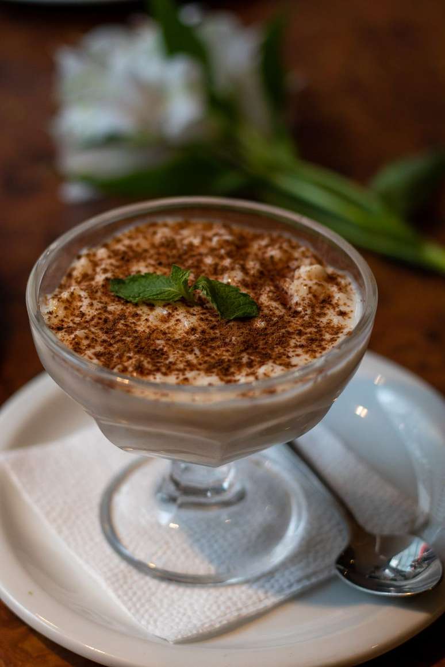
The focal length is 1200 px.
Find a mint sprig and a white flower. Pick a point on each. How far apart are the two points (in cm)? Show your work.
Mint sprig: at (184, 290), depth ≈ 33.1 cm
White flower: at (148, 95), depth ≈ 50.3 cm
Gap in the image plane ≈ 9.0 cm
Depth gap = 50.3 − 33.1 = 17.2 cm
Distance = √(gap in the image plane² + depth gap²) = √(9.0² + 17.2²) = 19.4 cm
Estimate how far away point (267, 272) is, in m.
0.35
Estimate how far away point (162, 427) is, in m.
0.31
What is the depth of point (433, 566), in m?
0.33
